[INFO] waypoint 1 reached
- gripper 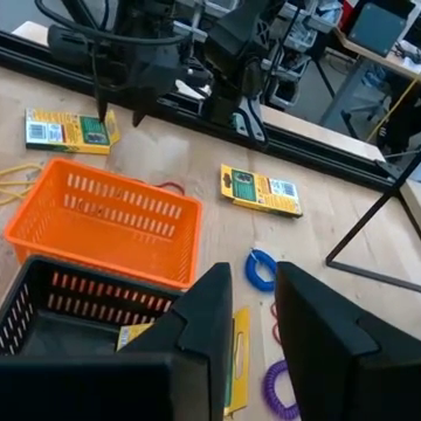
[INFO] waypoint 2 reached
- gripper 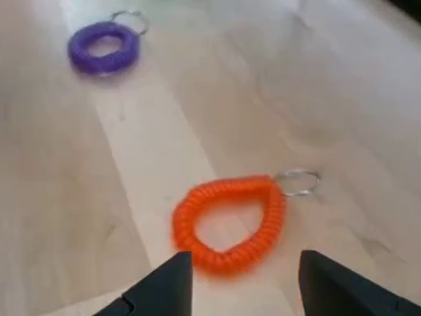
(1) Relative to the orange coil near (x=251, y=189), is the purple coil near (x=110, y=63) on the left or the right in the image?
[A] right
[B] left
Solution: [B] left
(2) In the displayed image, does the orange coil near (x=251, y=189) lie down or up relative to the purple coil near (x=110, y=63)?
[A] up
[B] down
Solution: [B] down
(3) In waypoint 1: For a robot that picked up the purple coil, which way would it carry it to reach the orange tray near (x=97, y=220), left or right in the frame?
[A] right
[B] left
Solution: [B] left
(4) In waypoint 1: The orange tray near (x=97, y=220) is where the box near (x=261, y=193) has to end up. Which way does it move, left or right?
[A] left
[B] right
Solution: [A] left
